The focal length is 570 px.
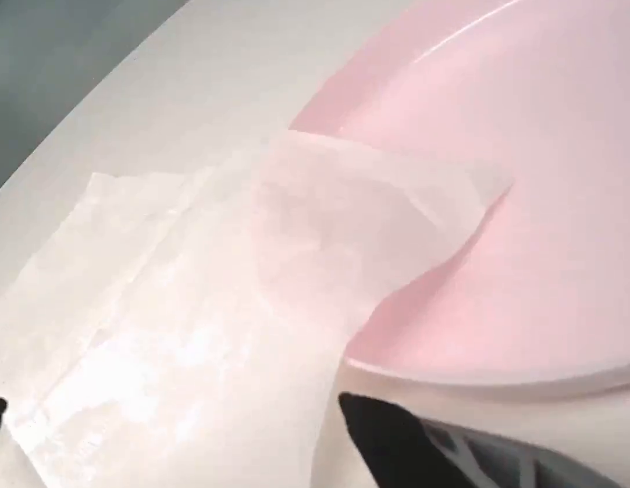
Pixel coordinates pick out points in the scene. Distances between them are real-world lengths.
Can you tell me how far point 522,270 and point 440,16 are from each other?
12.7 cm

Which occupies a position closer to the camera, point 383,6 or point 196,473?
point 196,473

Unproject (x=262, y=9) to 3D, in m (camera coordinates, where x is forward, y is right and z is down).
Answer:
(0.462, -0.038, -0.193)

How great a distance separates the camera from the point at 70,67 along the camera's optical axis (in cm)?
83.5

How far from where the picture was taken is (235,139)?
0.310 metres

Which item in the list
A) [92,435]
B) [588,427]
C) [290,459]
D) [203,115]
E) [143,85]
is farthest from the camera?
[143,85]

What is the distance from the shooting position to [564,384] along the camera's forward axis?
0.379 feet

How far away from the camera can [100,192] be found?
387 millimetres

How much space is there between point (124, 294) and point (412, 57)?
0.532ft

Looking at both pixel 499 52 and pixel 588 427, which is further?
pixel 499 52

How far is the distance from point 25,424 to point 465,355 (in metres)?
0.190

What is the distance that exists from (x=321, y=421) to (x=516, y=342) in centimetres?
5.1

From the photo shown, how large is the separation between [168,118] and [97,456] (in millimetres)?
287

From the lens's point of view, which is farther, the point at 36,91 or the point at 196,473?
the point at 36,91

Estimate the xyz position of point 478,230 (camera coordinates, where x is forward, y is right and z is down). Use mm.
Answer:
(166, 45, -4)

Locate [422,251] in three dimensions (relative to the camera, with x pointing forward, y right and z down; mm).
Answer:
(164, 30, 2)

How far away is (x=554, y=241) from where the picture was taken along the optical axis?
0.488 ft

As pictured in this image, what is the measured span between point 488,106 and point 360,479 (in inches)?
5.09

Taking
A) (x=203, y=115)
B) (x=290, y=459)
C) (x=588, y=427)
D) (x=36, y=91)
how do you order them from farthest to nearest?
(x=36, y=91) > (x=203, y=115) > (x=290, y=459) > (x=588, y=427)

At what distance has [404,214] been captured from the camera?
0.177m

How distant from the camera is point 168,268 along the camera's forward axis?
0.252 meters

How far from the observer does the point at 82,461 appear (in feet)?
0.614

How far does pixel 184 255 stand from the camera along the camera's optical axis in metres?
0.250
